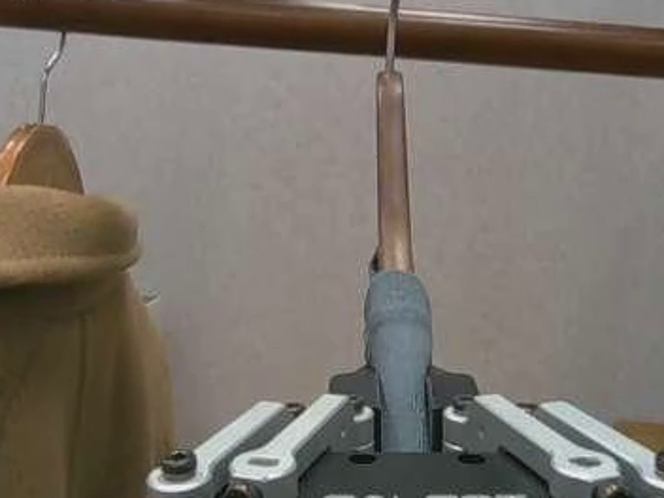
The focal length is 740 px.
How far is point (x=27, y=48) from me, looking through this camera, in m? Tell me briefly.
Estimated at 2.01 metres.

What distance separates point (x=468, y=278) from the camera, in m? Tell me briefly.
Roughly 2.09 metres.

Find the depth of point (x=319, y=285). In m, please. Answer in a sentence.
I'd say 2.08 metres.

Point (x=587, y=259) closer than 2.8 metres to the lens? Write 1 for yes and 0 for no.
1

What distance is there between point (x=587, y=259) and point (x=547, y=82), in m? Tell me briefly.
Close to 0.51 metres.

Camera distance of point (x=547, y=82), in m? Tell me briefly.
About 2.03 metres.

